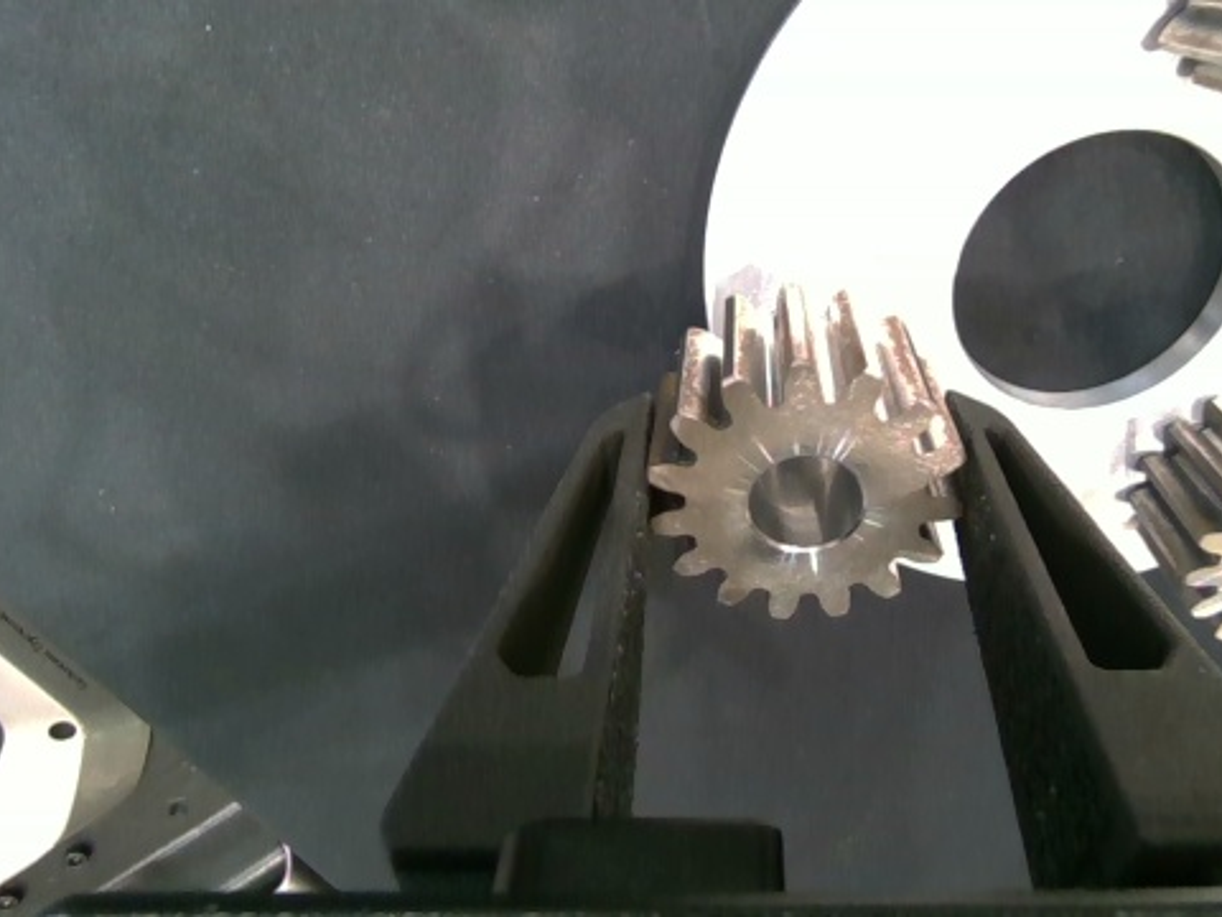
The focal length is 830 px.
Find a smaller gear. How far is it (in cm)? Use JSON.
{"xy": [803, 490], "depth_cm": 11.4}
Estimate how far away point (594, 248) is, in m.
0.154
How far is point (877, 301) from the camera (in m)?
0.148
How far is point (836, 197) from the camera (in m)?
0.139
